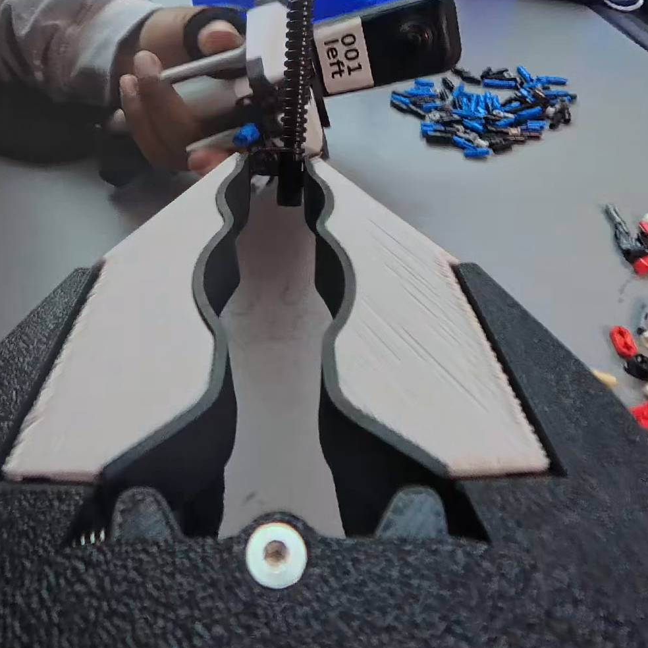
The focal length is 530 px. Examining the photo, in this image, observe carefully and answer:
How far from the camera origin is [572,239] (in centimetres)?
30.6

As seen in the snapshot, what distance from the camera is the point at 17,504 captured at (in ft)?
0.205

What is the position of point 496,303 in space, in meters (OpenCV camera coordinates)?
(0.028, -0.005, 0.091)

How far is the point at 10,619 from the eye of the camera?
0.170 ft

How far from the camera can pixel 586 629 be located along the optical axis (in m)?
0.056

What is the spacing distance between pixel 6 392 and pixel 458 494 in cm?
6.0

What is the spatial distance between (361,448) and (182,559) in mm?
28

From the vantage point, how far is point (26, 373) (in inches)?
2.94

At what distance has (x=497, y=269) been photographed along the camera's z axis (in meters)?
0.289

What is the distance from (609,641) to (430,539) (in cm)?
1.6

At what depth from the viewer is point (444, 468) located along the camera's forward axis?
0.070 meters

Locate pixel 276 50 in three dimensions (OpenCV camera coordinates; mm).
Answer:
(-16, -95, 167)

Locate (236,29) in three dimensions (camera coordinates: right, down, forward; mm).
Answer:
(-40, -137, 222)

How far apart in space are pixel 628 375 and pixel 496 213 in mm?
110

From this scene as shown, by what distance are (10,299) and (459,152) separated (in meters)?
0.285

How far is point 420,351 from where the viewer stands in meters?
0.082

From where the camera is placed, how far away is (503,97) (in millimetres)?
397
